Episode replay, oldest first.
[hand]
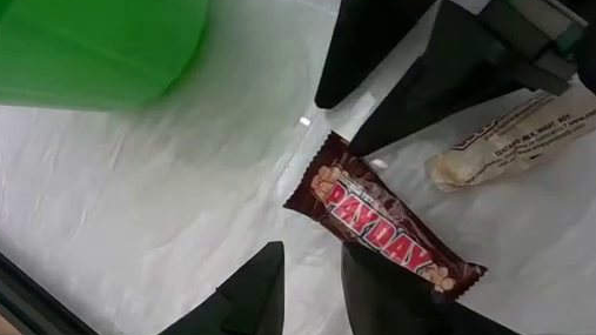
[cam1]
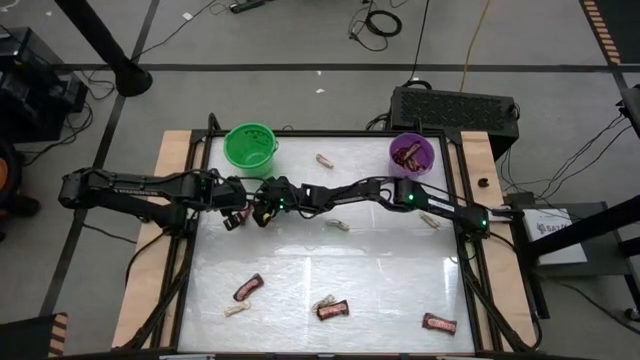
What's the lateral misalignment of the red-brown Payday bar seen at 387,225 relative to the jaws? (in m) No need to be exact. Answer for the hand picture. right: 0.04
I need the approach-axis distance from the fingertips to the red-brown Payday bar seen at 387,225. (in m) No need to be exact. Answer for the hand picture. 0.08
